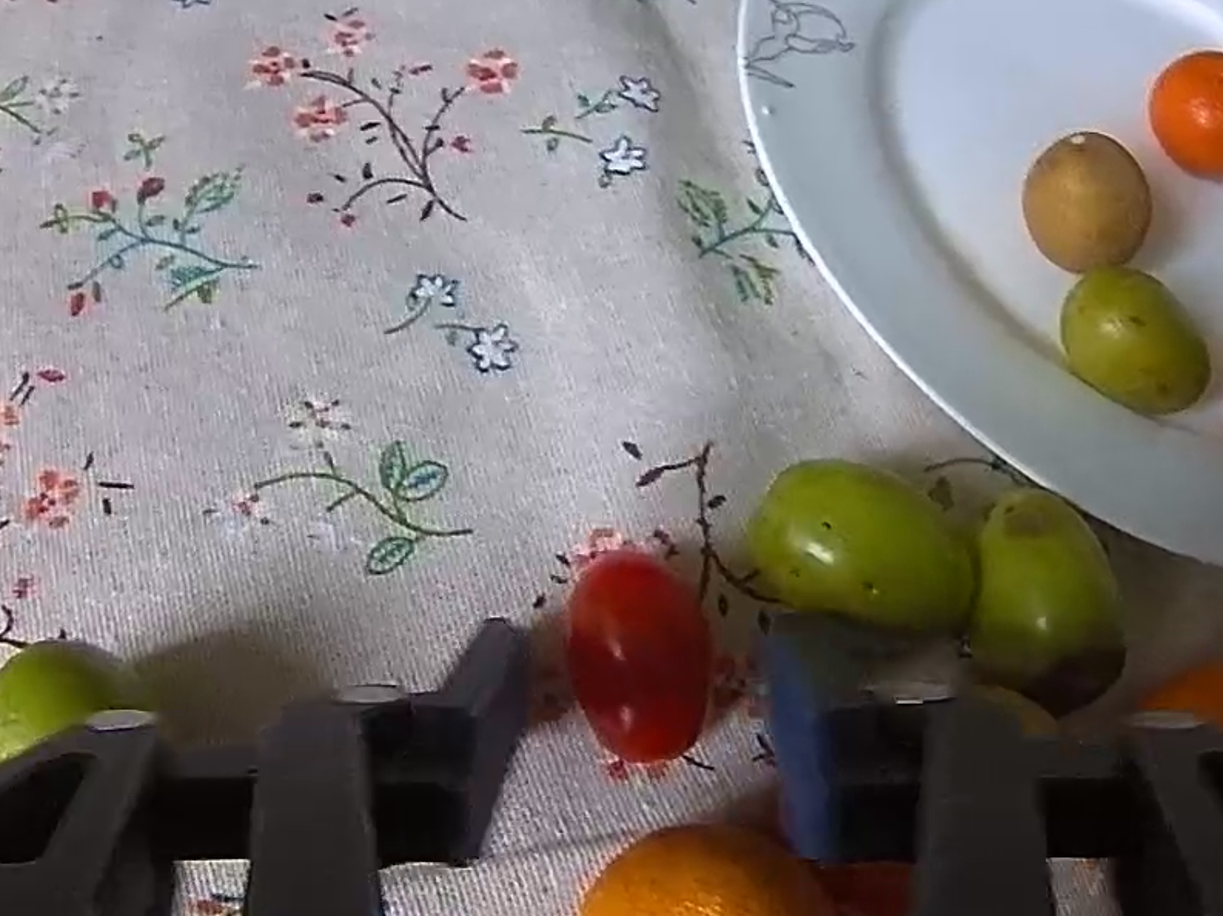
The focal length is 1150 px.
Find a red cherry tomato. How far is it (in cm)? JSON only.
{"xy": [635, 675], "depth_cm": 14.9}
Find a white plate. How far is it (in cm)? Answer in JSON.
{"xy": [897, 28], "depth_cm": 24.9}
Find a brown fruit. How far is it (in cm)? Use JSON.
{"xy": [1085, 199], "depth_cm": 20.6}
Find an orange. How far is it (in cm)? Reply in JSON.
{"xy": [706, 892], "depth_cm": 13.2}
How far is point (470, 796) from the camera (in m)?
0.105
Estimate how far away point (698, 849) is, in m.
0.138
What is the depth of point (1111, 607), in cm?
16.7
